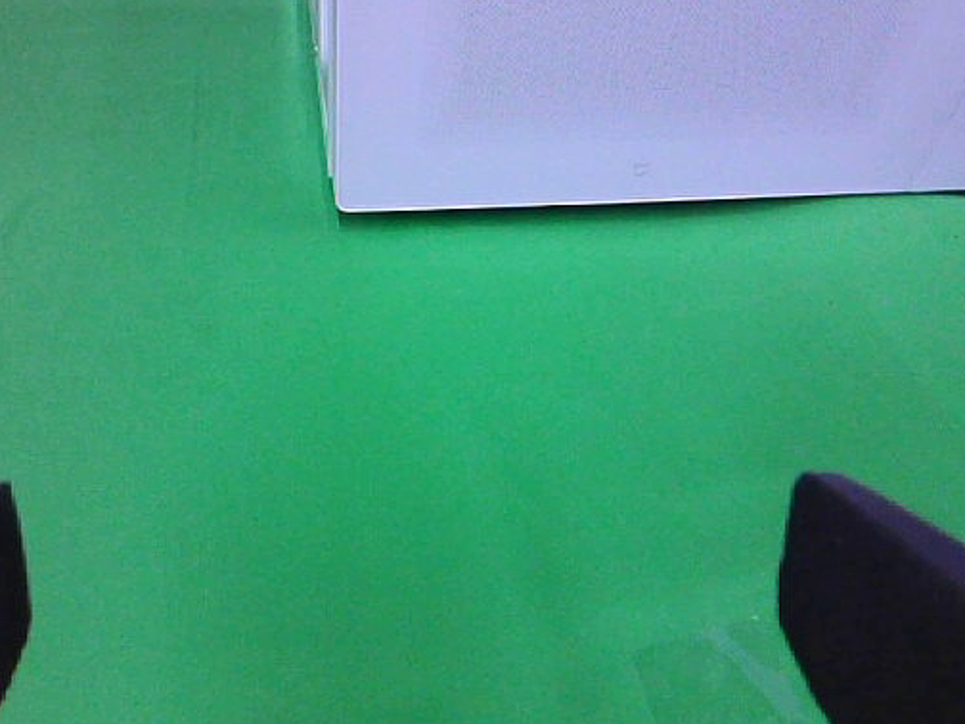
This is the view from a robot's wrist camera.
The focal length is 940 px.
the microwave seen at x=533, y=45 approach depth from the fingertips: 36 cm.
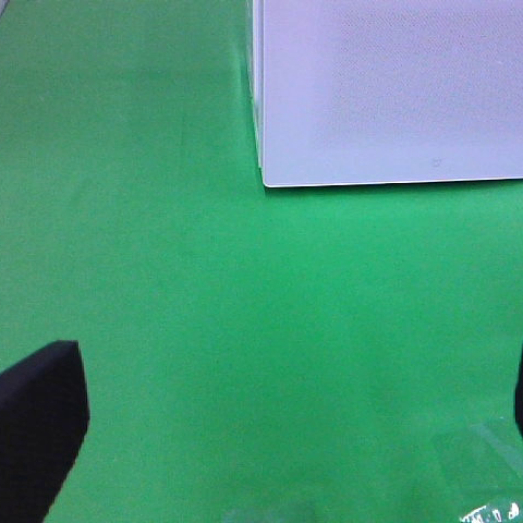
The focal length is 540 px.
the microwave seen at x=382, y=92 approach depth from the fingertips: 36 cm.
